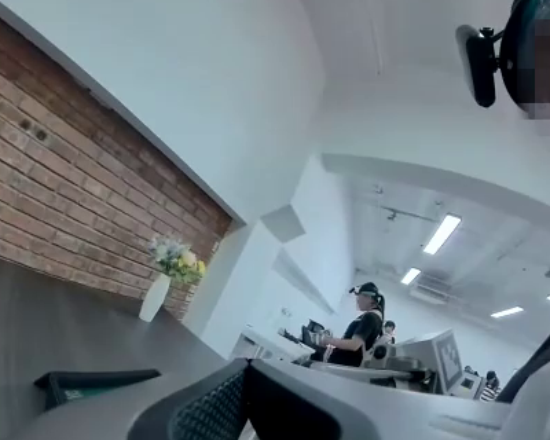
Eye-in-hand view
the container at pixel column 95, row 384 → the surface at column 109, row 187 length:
72.3 centimeters
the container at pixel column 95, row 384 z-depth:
17.0 centimeters
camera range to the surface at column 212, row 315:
102.1 centimeters
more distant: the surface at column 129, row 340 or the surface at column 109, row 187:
the surface at column 109, row 187
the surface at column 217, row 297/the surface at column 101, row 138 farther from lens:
the surface at column 217, row 297
